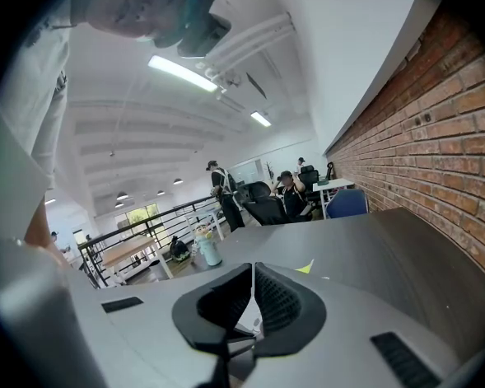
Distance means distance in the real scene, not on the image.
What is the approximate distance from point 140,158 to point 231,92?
4520 mm

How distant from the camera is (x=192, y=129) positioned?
4.37 m

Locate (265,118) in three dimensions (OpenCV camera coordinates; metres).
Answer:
(0.671, -2.309, 3.508)

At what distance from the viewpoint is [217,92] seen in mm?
2004

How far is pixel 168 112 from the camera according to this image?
270.9cm

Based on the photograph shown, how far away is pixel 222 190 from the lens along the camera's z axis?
2630 mm

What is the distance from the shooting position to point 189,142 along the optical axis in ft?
17.27

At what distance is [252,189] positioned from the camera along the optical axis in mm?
1149

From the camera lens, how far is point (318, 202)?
9.289ft

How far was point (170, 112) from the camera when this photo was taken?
108.09 inches

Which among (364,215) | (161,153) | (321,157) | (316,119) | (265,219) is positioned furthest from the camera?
(161,153)

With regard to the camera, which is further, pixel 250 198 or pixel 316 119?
pixel 316 119

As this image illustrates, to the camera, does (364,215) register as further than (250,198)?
No

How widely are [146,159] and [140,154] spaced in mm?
430

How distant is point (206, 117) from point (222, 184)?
2581 millimetres

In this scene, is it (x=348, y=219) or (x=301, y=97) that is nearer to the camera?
(x=348, y=219)

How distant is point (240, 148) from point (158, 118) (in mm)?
3442

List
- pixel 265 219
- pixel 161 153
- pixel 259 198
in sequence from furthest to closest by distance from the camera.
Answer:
pixel 161 153 > pixel 265 219 > pixel 259 198

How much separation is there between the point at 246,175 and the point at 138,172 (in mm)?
4991

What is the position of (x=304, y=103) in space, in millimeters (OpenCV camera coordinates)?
(1891, -2926, 3249)

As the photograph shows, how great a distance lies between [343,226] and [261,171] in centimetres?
490.4

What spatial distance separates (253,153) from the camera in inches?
209.76

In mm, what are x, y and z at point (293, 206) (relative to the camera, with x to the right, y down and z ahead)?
(832, 211, 1926)
